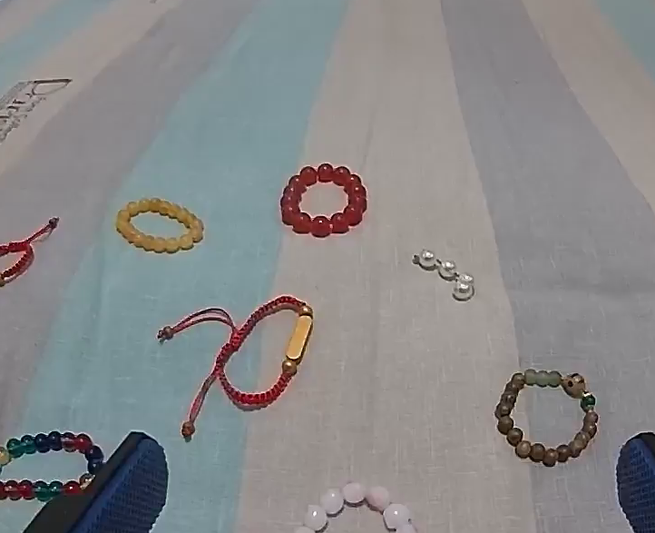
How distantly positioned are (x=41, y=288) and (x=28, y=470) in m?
0.14

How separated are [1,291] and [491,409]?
1.119 ft

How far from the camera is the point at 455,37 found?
708 mm

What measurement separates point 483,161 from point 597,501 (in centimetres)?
30.9

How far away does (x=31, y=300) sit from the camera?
356 millimetres

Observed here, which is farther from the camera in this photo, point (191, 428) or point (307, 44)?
point (307, 44)

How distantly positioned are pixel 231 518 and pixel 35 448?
125 mm

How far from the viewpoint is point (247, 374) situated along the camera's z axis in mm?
311

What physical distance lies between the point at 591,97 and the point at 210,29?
0.53 meters

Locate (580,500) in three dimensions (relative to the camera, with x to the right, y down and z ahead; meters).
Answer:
(0.127, 0.120, 0.247)

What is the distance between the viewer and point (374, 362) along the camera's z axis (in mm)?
315

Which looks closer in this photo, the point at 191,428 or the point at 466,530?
the point at 466,530

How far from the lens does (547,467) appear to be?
26.2 cm

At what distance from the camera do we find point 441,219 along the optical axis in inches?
16.02

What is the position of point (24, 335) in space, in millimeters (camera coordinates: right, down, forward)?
(-204, 44, 334)

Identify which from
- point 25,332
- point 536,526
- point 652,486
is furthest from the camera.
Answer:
point 25,332

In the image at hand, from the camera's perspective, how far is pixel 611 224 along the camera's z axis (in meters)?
0.40

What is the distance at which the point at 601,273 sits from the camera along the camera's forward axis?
360 mm

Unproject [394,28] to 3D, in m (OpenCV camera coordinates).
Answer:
(0.086, -0.332, 0.727)

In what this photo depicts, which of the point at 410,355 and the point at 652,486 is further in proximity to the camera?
the point at 410,355

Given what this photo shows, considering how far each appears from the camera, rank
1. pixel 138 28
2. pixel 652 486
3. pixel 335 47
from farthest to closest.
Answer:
pixel 138 28, pixel 335 47, pixel 652 486

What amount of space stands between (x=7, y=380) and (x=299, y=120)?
13.93 inches

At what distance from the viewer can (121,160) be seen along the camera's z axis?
1.597 ft
